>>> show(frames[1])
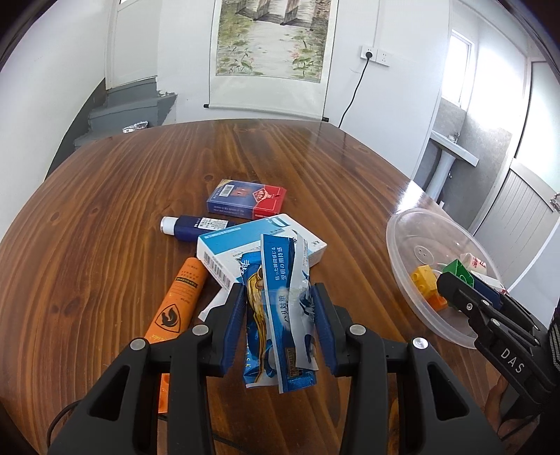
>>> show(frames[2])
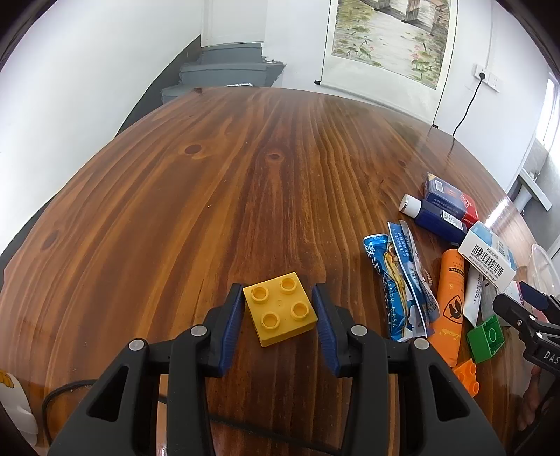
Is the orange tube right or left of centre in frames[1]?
left
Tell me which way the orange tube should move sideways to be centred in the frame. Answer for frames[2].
left
